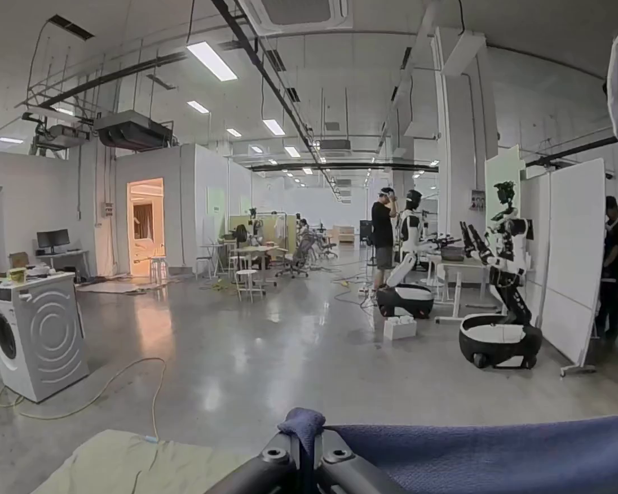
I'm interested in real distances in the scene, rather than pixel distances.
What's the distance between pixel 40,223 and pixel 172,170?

3.14 m

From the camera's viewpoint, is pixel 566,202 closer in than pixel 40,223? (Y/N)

Y

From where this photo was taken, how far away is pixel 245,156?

7.63 m

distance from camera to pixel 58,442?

1.20 m

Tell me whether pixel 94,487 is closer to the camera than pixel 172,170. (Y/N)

Y

